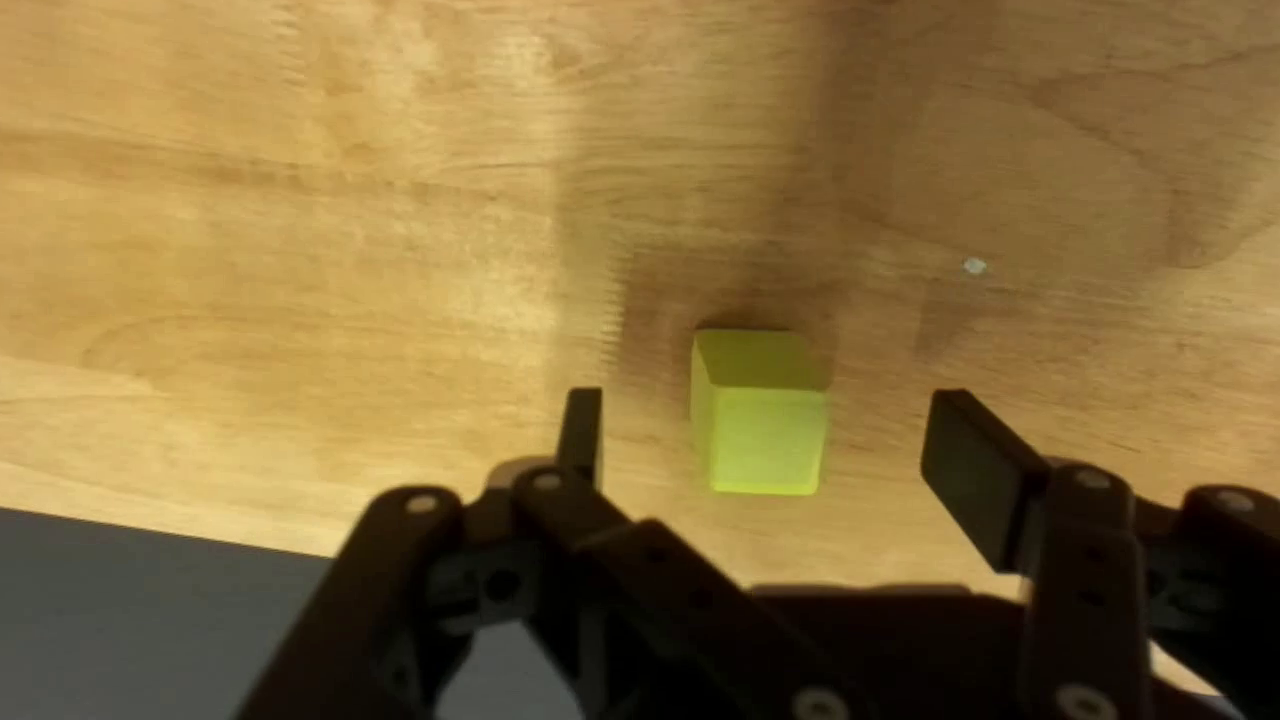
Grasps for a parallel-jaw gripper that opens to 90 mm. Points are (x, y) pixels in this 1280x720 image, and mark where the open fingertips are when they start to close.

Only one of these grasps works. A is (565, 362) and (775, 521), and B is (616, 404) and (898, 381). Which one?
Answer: B

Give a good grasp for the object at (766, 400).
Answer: [[657, 384], [855, 394]]

